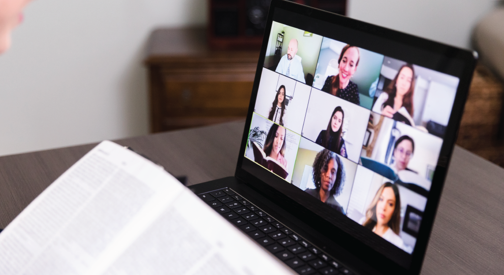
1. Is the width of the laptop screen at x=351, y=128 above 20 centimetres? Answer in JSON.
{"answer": true}
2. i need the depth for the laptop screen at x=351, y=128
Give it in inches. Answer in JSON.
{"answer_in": 28.9}
